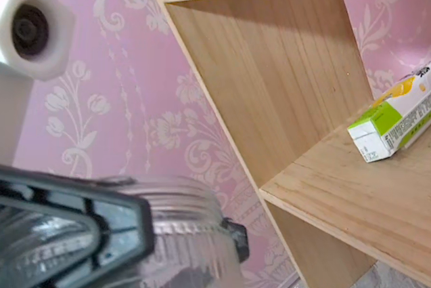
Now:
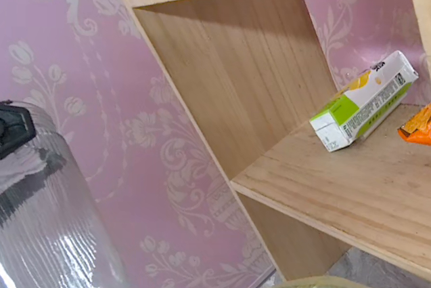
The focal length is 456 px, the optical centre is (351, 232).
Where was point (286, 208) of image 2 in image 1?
[321, 223]
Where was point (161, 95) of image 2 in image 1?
[187, 94]
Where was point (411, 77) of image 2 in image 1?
out of view
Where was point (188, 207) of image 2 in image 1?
hidden
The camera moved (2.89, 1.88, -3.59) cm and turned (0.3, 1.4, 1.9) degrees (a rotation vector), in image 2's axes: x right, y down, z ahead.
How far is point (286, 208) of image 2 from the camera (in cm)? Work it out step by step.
Match in image 1: (321, 223)
Lens distortion: small
With the camera's turn undone = (321, 223) rotated by (-0.3, -1.4, -1.9) degrees = (310, 227)
Disparity in x = 310 − 286 = 24 px
Pixels from centre = 310 − 351 = -41 px
Depth = (focal length × move right − pixels from centre × move ahead) ÷ disparity = (456 × 2.89 − (-41) × (-3.59)) ÷ 24 = (1317.84 − 147.19) ÷ 24 = 1170.65 ÷ 24 = 48.8 cm
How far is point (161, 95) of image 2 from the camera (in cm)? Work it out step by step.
Match in image 1: (187, 94)
Lens distortion: small, but non-square pixels can throw off triangulation
Estimated depth ≈ 66.1 cm
